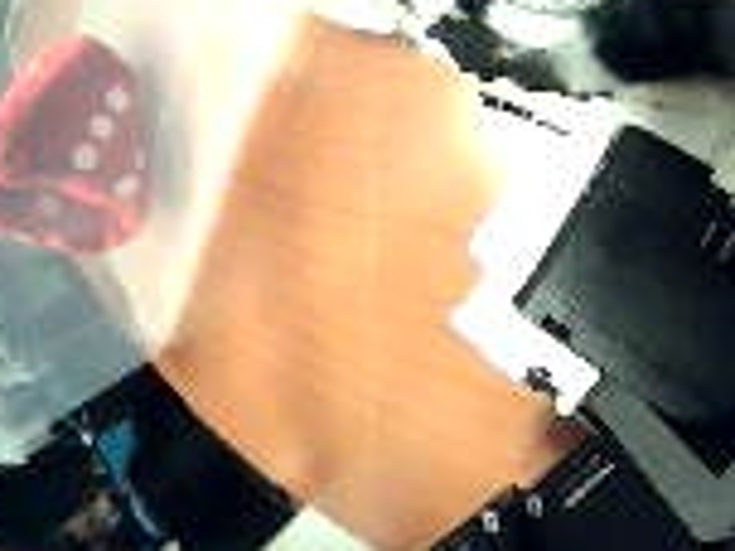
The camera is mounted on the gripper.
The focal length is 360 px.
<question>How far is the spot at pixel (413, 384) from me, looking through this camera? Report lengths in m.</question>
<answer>0.134 m</answer>
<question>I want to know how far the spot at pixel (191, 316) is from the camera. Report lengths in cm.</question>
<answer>25.0 cm</answer>
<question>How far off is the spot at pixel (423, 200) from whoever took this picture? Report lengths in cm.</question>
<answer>9.9 cm</answer>
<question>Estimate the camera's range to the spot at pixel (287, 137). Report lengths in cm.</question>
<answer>12.2 cm</answer>
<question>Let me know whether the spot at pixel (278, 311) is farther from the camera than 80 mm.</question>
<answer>yes</answer>
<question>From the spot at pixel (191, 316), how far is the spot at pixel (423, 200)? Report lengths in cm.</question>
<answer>21.2 cm</answer>
